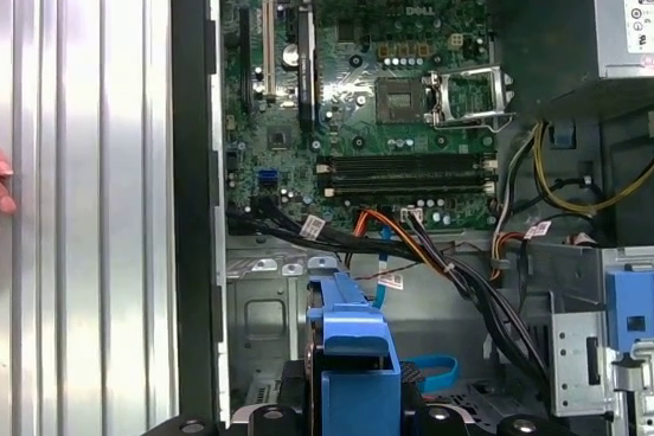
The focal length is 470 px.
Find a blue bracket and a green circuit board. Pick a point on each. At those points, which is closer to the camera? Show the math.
Blue bracket: at (360, 401), depth ≈ 12.1 cm
Green circuit board: at (412, 25), depth ≈ 43.5 cm
Compare the depths: 12.1 < 43.5
Answer: blue bracket
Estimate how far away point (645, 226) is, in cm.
38.6
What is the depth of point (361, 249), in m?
0.372
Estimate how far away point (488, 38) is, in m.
0.441
